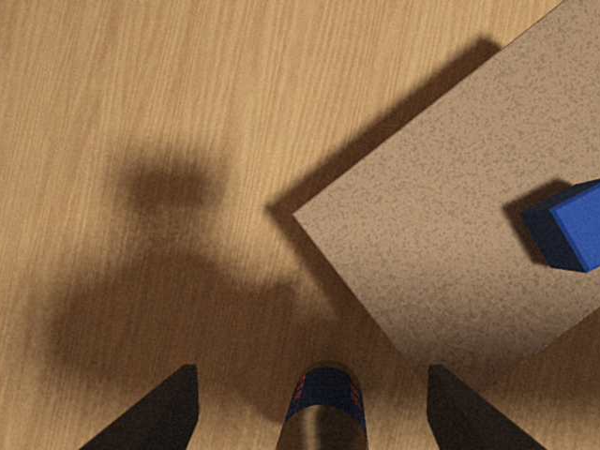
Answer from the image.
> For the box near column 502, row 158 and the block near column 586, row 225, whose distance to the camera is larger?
box
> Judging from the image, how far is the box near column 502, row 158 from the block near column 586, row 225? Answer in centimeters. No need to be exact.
5
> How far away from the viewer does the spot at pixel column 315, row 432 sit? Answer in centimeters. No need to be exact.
18
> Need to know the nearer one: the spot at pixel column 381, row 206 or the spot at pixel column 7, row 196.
spot at pixel column 381, row 206
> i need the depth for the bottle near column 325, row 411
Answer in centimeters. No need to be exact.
20
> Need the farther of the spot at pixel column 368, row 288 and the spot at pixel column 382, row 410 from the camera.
spot at pixel column 382, row 410
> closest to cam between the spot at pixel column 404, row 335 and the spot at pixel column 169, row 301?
spot at pixel column 404, row 335
